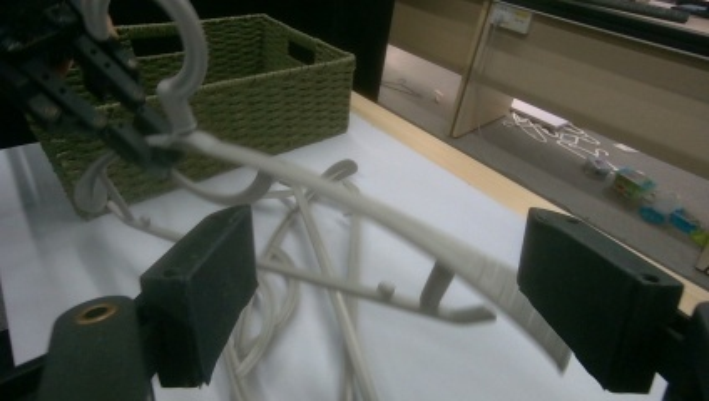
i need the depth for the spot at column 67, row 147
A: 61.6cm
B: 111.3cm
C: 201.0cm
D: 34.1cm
D
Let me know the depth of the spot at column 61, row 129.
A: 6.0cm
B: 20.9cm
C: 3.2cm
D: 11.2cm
B
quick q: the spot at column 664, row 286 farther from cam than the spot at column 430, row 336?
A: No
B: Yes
A
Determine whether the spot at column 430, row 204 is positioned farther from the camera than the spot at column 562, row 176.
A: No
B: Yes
A
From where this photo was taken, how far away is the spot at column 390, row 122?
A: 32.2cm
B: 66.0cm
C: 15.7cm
B
